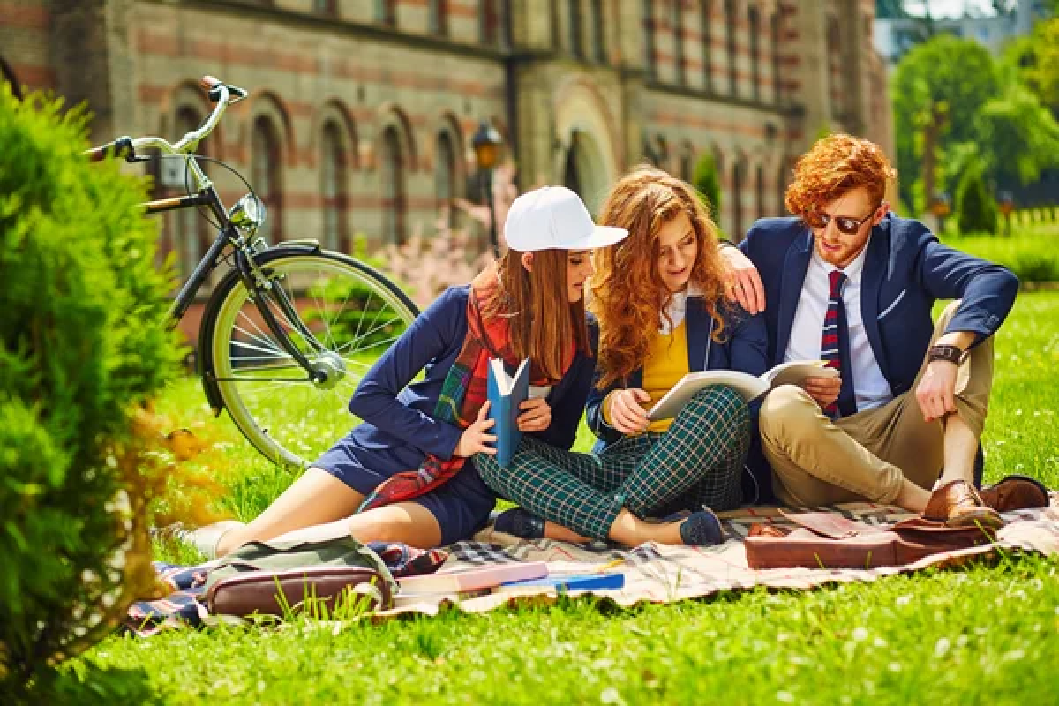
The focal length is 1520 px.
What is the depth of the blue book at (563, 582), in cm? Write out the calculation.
Endpoints: (503, 586), (624, 580)
Physical size ≈ 36.0 cm
Size in pixels = √((624 − 503)² + (586 − 580)²) = 121 px
Distance = focal length × physical size / size in pixels = 1520 × 36.0 / 121 = 452.2 cm
